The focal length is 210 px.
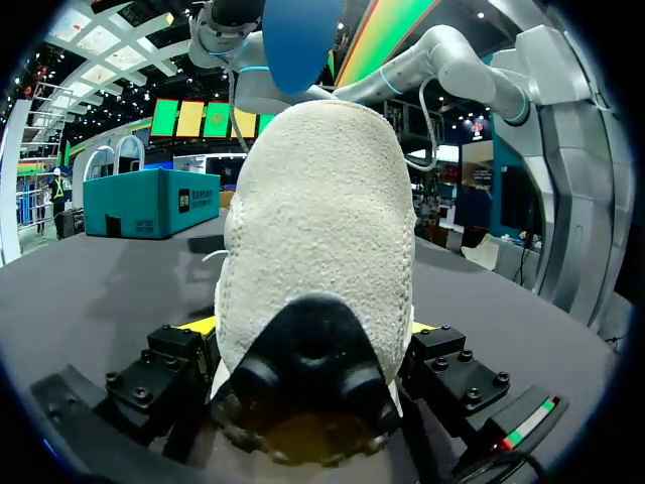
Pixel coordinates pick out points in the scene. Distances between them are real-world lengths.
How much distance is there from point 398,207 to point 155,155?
6.260 m

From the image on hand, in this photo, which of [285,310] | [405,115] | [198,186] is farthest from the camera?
[405,115]

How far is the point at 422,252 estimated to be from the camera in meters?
0.388

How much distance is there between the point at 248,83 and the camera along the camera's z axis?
0.858 ft

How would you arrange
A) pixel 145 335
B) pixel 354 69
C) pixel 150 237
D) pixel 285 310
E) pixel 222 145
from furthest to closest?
pixel 222 145 > pixel 354 69 > pixel 150 237 > pixel 145 335 > pixel 285 310

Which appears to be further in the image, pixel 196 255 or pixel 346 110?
pixel 196 255

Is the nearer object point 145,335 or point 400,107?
point 145,335

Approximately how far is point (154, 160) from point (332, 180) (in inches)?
245.75

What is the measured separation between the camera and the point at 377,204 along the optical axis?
66 millimetres

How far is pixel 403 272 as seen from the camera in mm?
62

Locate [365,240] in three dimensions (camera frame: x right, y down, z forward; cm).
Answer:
(1.5, 0.0, 6.2)

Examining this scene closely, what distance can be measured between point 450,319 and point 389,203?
158mm

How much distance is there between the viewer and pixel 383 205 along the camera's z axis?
0.067 m

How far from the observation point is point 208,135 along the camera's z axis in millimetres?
4562

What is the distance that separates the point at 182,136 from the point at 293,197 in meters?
6.120

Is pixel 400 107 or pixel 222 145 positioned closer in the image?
pixel 400 107

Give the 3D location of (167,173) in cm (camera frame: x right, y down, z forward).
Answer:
(-29.7, -13.6, 34.0)

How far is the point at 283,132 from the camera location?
2.74 inches

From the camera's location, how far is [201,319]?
14.2 cm

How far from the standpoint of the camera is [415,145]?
2494 millimetres

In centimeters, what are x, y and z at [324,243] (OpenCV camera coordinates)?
(0.3, 0.1, 6.2)

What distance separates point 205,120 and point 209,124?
182mm

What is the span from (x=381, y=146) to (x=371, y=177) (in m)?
0.016
